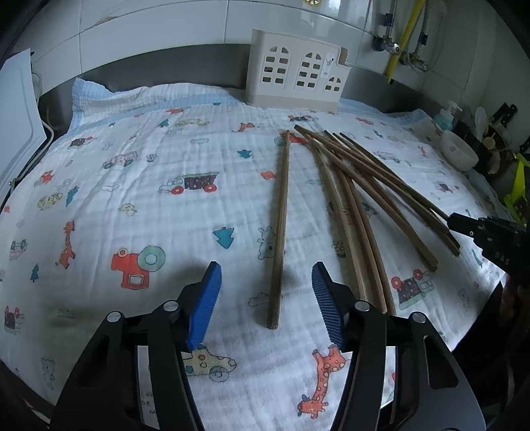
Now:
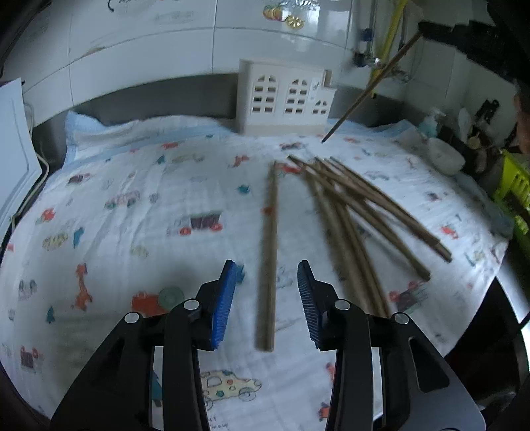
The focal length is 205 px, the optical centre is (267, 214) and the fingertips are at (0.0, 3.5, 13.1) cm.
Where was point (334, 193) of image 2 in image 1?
[341, 166]
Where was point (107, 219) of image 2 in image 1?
[102, 178]
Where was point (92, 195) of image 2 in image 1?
[91, 156]
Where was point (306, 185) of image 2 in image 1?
[312, 155]
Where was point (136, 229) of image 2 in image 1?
[129, 187]
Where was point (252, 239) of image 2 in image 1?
[247, 202]
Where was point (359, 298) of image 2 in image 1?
[359, 279]
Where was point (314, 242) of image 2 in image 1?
[314, 213]
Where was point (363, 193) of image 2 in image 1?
[372, 171]
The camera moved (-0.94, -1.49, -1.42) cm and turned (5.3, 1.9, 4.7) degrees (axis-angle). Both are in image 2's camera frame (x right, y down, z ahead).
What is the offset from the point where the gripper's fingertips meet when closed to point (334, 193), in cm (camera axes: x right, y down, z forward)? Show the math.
Same point in image 1: (341, 166)
Lens distortion: too large to triangulate
Depth by eye ~ 23.9 cm
Right of the camera ~ 8.2 cm
Down from the camera ~ -2.6 cm
Offset = (right, down, depth) - fingertips = (8.2, -2.6, 23.9) - (0.0, 3.5, 13.1) = (8.2, -6.1, 10.8) cm
Between the fingers? no
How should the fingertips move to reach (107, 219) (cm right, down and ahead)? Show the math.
Same point in image 1: (102, 178)
Lens distortion: too large to triangulate
Depth by eye ~ 17.9 cm
Right of the camera ~ -18.0 cm
Down from the camera ~ 0.6 cm
Offset = (right, down, depth) - fingertips = (-18.0, 0.6, 17.9) - (0.0, 3.5, 13.1) = (-18.0, -2.9, 4.8) cm
Between the fingers? no
